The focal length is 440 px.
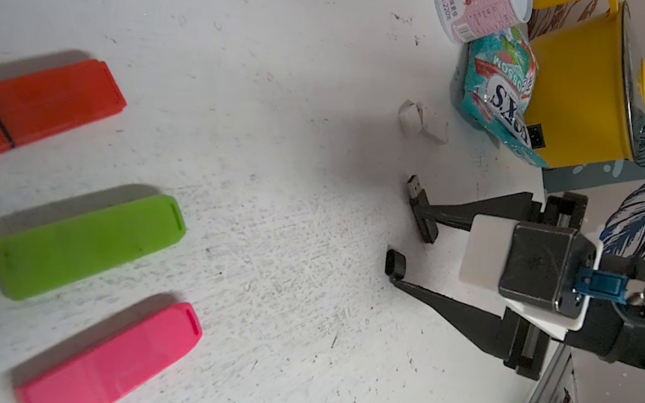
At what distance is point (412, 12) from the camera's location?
0.355 m

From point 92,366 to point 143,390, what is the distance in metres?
0.025

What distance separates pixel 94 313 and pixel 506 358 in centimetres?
19.8

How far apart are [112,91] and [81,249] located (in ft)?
0.169

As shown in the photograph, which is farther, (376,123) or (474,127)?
(474,127)

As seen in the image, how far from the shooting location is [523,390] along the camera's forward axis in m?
0.479

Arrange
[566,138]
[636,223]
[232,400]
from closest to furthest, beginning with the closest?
1. [232,400]
2. [566,138]
3. [636,223]

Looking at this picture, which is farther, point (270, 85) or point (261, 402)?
point (270, 85)

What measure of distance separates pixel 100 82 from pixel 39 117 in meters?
0.023

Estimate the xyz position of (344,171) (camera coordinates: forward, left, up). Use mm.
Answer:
(270, -15, 16)

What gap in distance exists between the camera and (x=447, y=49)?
403 millimetres

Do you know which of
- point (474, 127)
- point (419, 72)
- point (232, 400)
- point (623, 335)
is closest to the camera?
point (232, 400)

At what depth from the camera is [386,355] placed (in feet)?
0.916

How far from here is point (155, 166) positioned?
0.595 feet

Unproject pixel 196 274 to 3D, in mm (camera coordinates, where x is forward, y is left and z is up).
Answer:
(187, 50, -29)

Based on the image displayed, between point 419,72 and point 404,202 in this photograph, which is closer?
point 404,202

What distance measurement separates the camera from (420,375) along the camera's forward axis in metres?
0.308

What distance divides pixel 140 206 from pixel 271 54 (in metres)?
0.107

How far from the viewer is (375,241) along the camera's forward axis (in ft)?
0.934

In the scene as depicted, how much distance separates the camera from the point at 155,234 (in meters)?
0.167

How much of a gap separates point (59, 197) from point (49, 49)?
0.045 m

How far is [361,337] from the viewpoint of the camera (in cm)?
26.1

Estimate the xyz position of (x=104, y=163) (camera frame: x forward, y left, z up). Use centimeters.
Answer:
(16.8, 7.4, 1.1)
